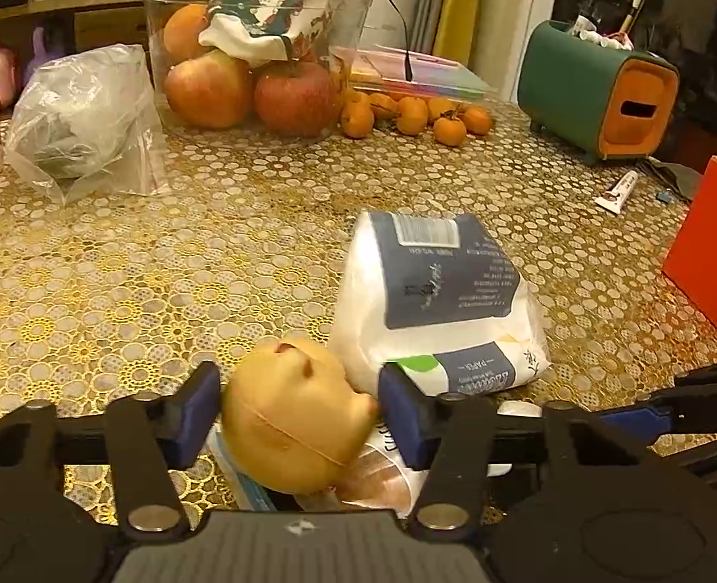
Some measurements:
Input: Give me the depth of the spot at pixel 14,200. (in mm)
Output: About 303 millimetres.
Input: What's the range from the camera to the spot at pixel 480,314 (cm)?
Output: About 22.6 centimetres.
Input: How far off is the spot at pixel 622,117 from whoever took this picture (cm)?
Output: About 49.7 centimetres.
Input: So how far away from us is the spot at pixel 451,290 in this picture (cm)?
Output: About 20.5 centimetres.
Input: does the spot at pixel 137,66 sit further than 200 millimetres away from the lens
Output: Yep.
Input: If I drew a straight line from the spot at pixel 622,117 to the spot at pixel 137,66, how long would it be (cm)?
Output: About 53.3 centimetres.
